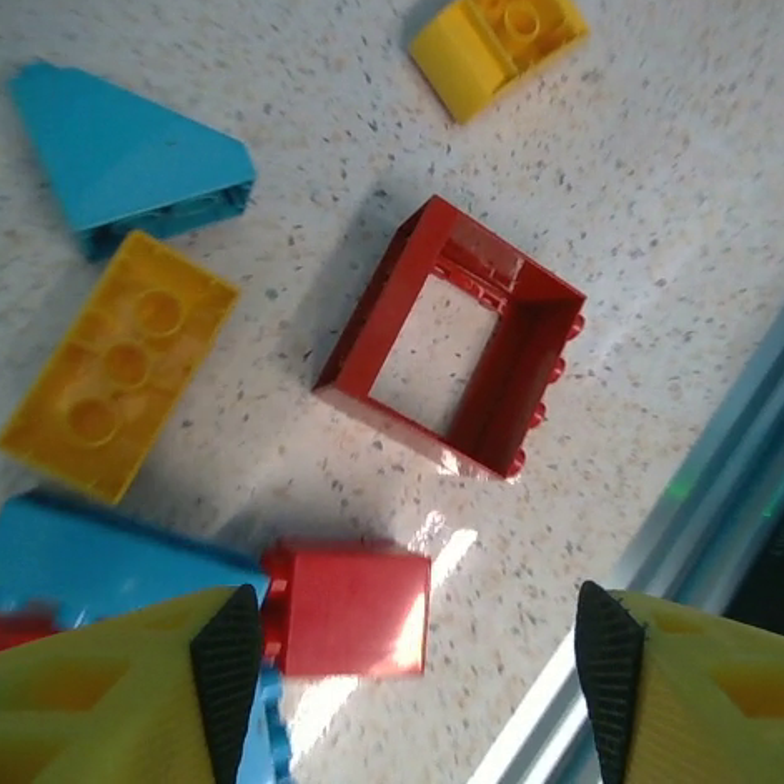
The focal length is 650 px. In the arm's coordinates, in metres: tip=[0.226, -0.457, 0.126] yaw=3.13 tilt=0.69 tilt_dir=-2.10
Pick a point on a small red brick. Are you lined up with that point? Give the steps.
Small red brick: at (348, 610)
Spot straight below the gripper: (305, 550)
Offset right in the image ≈ 0.012 m
Offset up in the image ≈ -0.015 m
Image right, in the arm's axes = (cos(yaw), sin(yaw)) = (cos(3.13), sin(3.13)) = (-1.000, 0.012)
Image up, in the arm's axes = (-sin(yaw), cos(yaw)) = (-0.012, -1.000)
Move = offset right · image right + offset up · image up = 0.012 · (-1.000, 0.012) + (-0.015) · (-0.012, -1.000) = (-0.012, 0.015) m
Target = tip + move = (0.226, -0.457) + (-0.012, 0.015) = (0.214, -0.442) m
Length of the move = √((-0.012)² + 0.015²) = 0.019 m
Lined up (within 0.02 m)? 0.019 < 0.02, so yes
